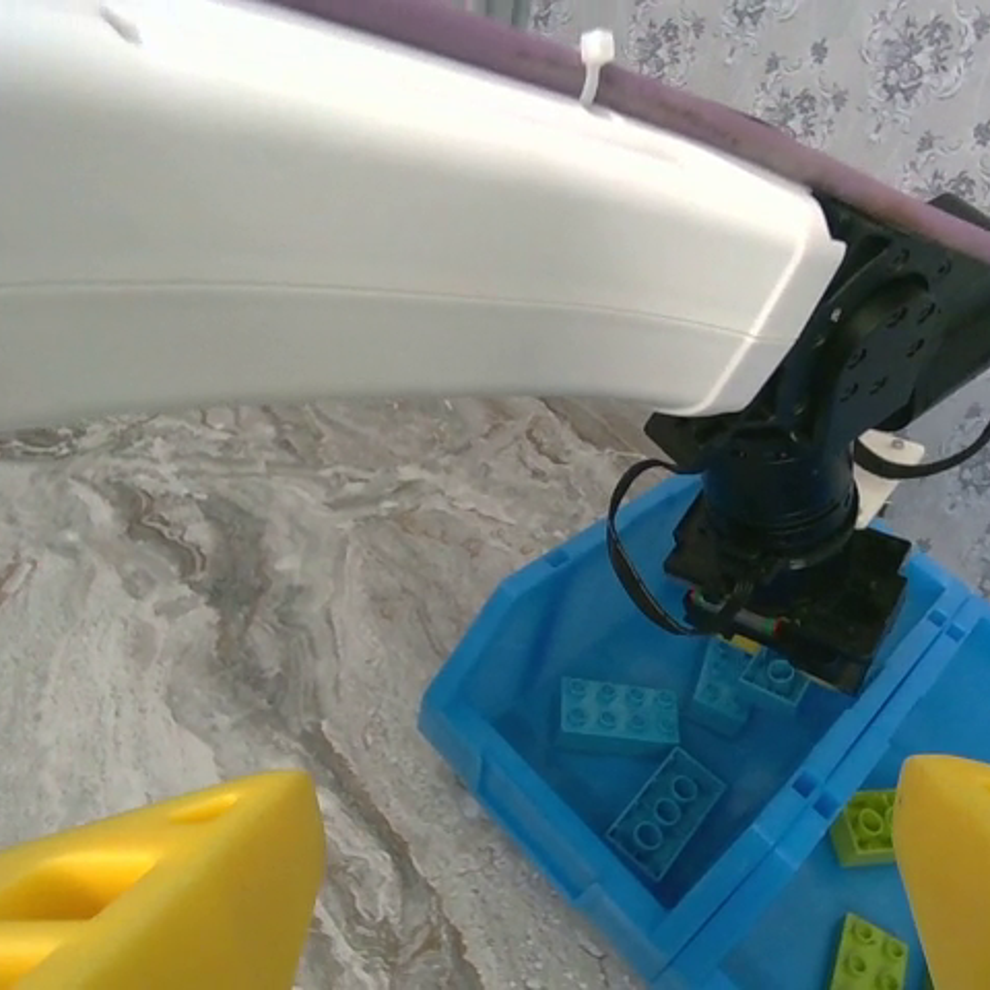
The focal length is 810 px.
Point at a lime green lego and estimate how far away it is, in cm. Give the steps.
Position in the image: (873, 958)
Edges: (838, 951), (908, 957)
Size in the image = √((908 − 838)² + (957 − 951)²) = 70 px
Real size ≈ 3.3 cm
Distance from the camera = focal length × real size / size in the image = 810 × 3.3 / 70 = 38.2 cm
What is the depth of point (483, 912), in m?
0.359
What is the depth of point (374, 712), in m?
0.413
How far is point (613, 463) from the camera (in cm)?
59.7
